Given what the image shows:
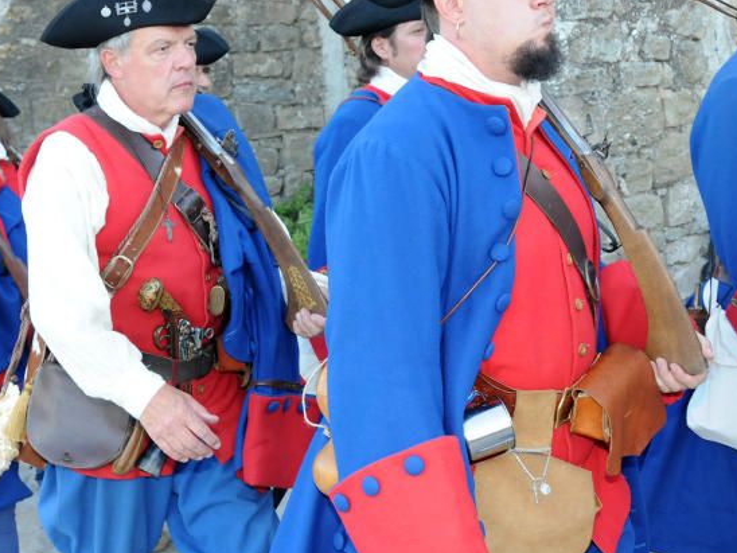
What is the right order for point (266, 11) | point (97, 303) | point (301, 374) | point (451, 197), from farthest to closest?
1. point (266, 11)
2. point (301, 374)
3. point (97, 303)
4. point (451, 197)

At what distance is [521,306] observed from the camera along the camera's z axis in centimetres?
226

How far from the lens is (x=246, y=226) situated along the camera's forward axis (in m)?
3.35

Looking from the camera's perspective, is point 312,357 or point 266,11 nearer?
point 312,357

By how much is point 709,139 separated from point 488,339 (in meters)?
1.16

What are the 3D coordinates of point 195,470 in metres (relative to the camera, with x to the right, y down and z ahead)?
(-0.46, 0.52, 3.24)

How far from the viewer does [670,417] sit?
3357 millimetres

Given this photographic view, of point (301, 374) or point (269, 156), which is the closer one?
point (301, 374)

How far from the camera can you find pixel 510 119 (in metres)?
2.30

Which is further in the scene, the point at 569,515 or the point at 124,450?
the point at 124,450

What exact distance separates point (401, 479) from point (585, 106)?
4.40 meters

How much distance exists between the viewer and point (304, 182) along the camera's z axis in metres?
9.43

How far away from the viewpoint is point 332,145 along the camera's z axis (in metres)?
3.71

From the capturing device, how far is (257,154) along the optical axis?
9.14m

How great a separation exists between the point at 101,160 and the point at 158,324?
45cm

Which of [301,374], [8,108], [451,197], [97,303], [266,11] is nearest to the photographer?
[451,197]

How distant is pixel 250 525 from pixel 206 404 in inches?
13.6

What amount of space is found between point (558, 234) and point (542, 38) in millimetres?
361

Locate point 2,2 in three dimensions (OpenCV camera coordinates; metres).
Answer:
(-3.55, -2.66, 11.74)

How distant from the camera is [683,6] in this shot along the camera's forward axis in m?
6.36

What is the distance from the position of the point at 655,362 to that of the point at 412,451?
2.37 feet

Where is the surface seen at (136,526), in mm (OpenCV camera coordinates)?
(-616, 664, 3217)

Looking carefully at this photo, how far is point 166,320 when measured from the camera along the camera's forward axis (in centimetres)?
318
